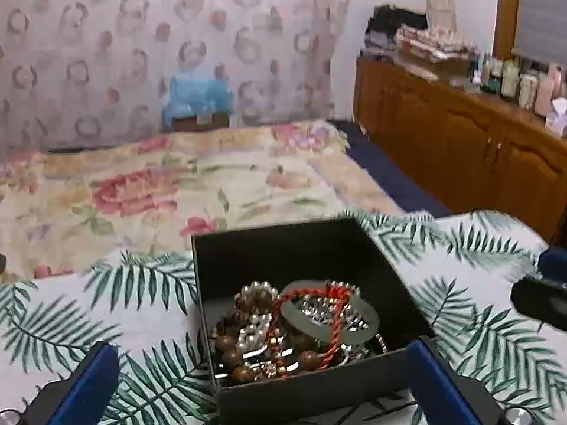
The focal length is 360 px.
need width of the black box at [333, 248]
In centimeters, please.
I'd put it at 13 centimeters.
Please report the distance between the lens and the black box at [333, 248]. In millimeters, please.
Close to 285 millimeters.
